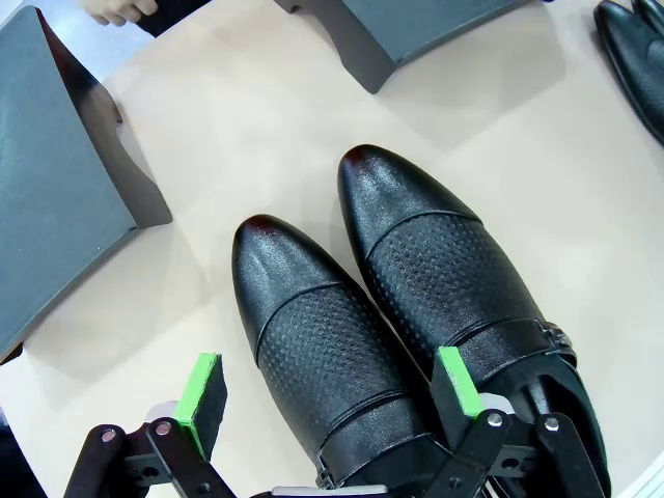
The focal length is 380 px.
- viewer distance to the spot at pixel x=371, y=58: 23 cm
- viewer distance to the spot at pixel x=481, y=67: 26 cm
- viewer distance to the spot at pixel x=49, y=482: 26 cm
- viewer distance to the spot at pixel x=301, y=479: 24 cm
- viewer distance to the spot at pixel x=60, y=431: 26 cm
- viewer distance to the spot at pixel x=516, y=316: 17 cm
